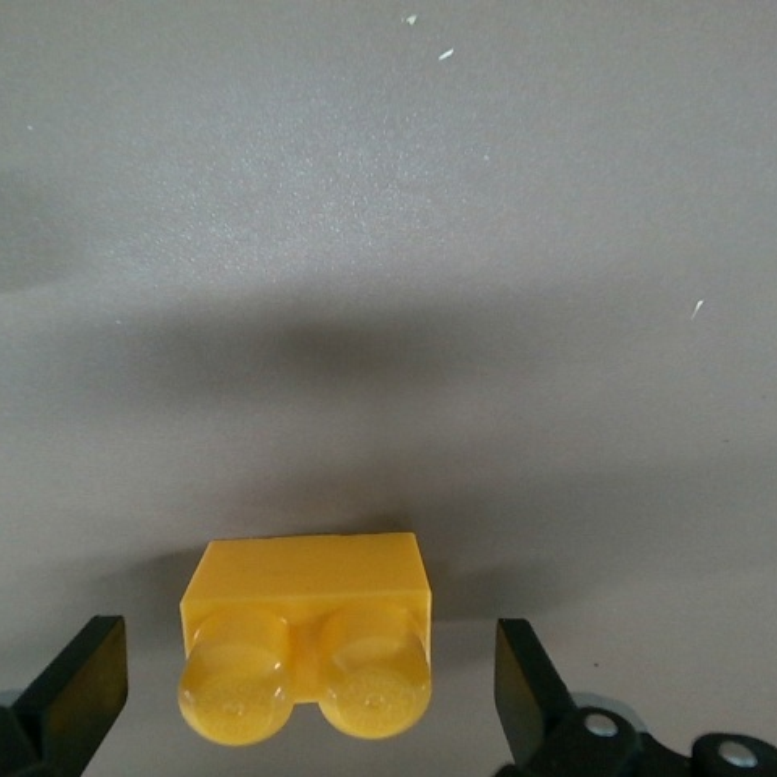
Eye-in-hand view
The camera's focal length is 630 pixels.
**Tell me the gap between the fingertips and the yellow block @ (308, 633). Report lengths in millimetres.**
10

